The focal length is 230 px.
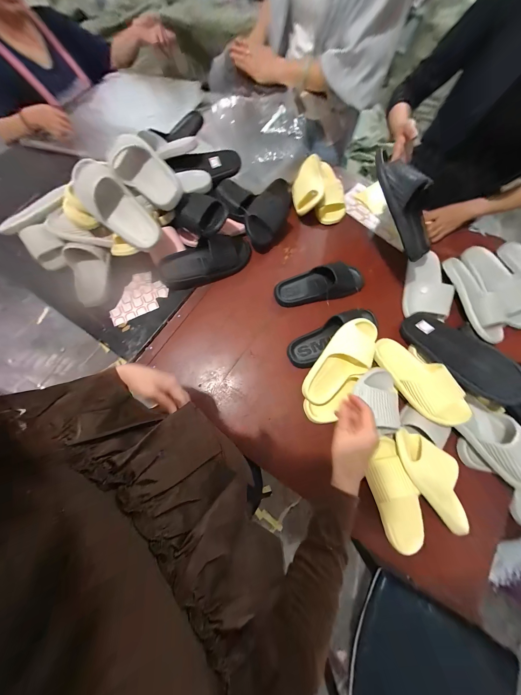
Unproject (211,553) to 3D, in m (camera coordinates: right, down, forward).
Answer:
(-0.045, 0.190, 0.209)

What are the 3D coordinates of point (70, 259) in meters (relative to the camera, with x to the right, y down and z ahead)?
(-0.618, -0.287, 0.739)

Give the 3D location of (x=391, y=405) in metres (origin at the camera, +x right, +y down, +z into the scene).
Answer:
(0.295, 0.131, 0.508)

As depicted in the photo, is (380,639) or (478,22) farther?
(380,639)

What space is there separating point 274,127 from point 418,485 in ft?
3.77

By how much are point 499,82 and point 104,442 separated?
3.848 feet

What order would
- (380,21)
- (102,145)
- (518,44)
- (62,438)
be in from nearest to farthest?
(62,438) → (518,44) → (380,21) → (102,145)

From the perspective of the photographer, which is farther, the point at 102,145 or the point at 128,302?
the point at 102,145

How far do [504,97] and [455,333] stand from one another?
65.3 cm

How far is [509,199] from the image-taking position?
693 millimetres

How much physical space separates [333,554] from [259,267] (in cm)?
69.6

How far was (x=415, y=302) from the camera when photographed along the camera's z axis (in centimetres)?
65.6

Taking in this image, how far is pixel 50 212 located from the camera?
71.2 cm

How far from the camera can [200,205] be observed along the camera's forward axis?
633mm

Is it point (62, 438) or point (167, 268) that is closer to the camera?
point (62, 438)

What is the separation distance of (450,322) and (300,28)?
3.609ft

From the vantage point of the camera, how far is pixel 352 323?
0.58 metres

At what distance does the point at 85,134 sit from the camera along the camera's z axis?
3.157 feet

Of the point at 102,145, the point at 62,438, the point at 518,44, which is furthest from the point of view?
the point at 102,145

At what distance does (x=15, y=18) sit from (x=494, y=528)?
2.29m

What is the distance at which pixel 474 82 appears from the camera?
2.032 ft

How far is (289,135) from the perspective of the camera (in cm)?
76.8

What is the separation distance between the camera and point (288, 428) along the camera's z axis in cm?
60.6
